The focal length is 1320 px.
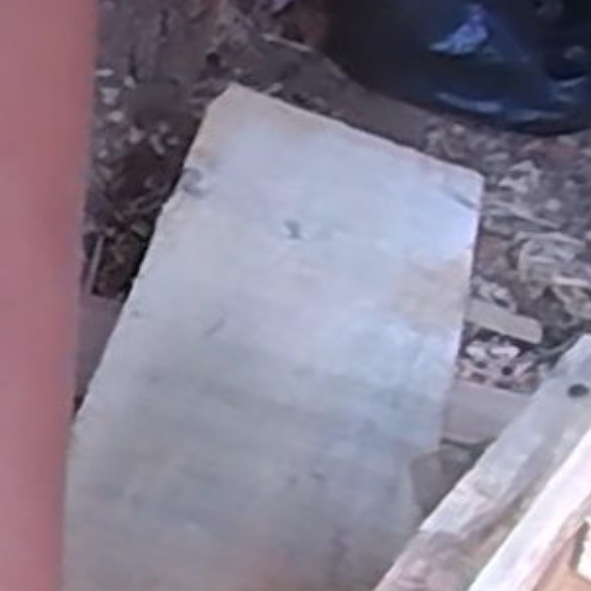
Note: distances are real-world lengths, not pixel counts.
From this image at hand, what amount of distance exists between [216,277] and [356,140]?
119 mm

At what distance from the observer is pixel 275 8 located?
2.739 ft

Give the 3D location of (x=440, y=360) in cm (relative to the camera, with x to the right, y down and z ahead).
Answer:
(5.7, 2.5, 53.3)

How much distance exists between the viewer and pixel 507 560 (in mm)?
279

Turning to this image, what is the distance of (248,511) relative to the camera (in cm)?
46.0

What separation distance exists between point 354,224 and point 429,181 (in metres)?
0.054

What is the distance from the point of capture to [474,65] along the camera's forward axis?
2.225ft

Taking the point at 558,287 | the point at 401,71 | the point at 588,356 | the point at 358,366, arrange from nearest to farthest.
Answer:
the point at 588,356
the point at 358,366
the point at 558,287
the point at 401,71

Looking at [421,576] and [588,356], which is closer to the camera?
[421,576]

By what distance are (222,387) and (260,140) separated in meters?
0.149

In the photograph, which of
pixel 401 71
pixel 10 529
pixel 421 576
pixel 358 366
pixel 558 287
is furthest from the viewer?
pixel 401 71

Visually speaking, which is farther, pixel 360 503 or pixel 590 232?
pixel 590 232

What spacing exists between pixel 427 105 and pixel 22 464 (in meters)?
0.512

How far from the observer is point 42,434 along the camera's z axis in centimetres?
23.7

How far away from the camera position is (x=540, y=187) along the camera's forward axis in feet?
2.169

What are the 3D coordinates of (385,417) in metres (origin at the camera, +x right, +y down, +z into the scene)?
(0.033, 0.045, 0.500)

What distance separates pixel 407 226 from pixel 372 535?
0.166 metres

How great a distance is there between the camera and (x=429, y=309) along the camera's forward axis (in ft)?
1.796

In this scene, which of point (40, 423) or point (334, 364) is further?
point (334, 364)

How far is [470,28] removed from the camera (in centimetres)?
66.7

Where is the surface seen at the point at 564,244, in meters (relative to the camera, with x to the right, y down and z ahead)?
(0.124, -0.024, 0.620)

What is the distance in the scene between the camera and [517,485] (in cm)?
28.2

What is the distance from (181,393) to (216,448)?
0.029 metres
